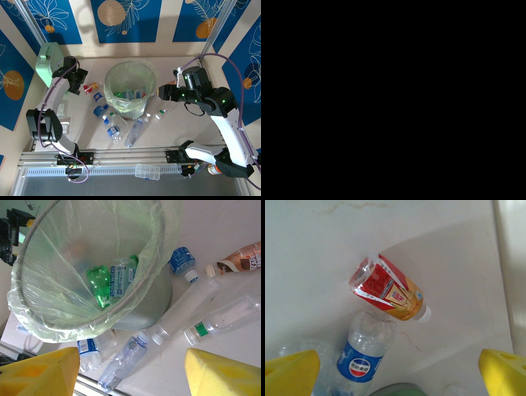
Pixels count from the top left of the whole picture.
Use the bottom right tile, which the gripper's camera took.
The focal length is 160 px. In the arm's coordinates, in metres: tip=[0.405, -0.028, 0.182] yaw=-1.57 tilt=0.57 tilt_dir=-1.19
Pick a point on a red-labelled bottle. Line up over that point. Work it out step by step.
Red-labelled bottle: pixel (391, 296)
Spot straight below the gripper: (340, 299)
Offset right in the picture ≈ 0.051 m
Offset up in the picture ≈ 0.010 m
Picture right, in the arm's axes = (cos(yaw), sin(yaw)) = (cos(-1.57), sin(-1.57)) = (0.001, -1.000)
Picture up, in the arm's axes = (-sin(yaw), cos(yaw)) = (1.000, 0.001)
Move = offset right × picture right + offset up × picture up = 0.051 × (0.001, -1.000) + 0.010 × (1.000, 0.001) = (0.010, -0.051) m
New position = tip + move = (0.405, -0.028) + (0.010, -0.051) = (0.415, -0.079) m
Distance to move = √(0.010² + (-0.051)²) = 0.052 m
Lined up before moving (within 0.02 m)? 0.052 ≥ 0.02, so no
